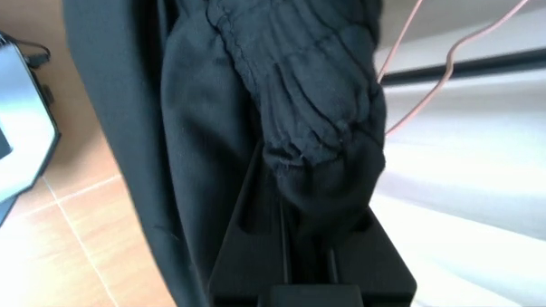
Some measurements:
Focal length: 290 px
Measure the spot at column 1, row 203 to the spot at column 81, row 115, straight line. Give it in cm. -> 35.3 centimetres.
Compare the depth of the spot at column 512, row 249 and the spot at column 1, row 203. Which is farther? -> The spot at column 1, row 203.
Which of these two is further from the camera: the spot at column 464, row 108, the spot at column 474, row 10? -> The spot at column 464, row 108.
Is the spot at column 5, row 95 further away from the camera than the spot at column 81, row 115? -> Nope.
distance camera the spot at column 24, row 259
Give it in cm. -> 93.2 centimetres.
